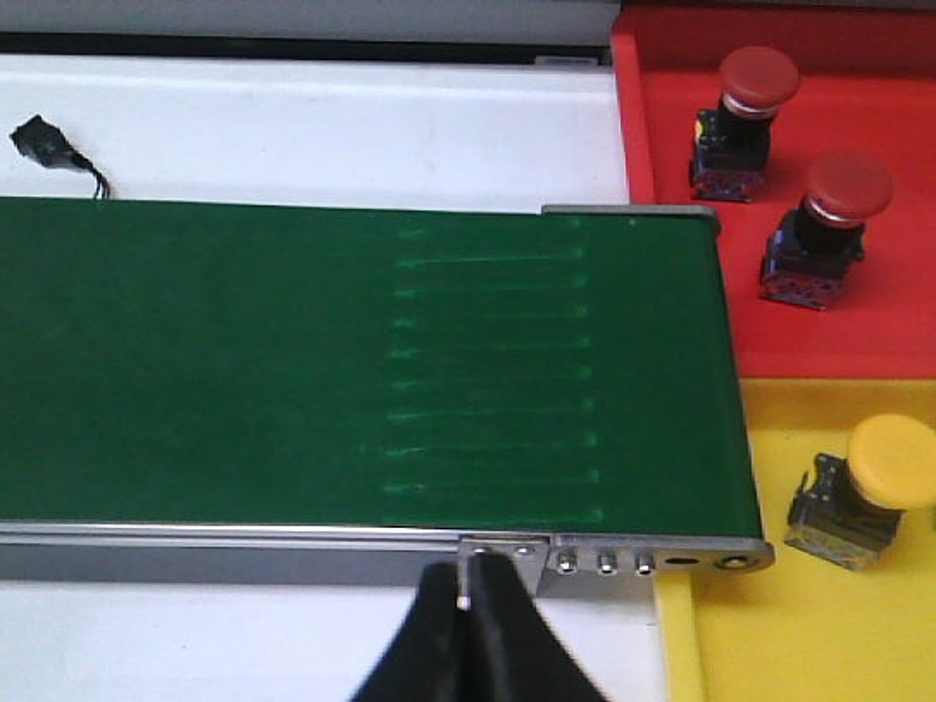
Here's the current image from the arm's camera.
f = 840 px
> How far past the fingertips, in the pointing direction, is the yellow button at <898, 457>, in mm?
175mm
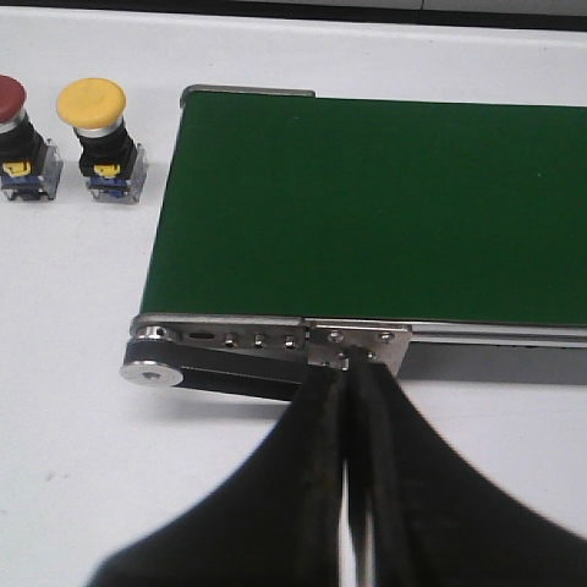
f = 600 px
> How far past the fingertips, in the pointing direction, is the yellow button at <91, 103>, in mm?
260mm
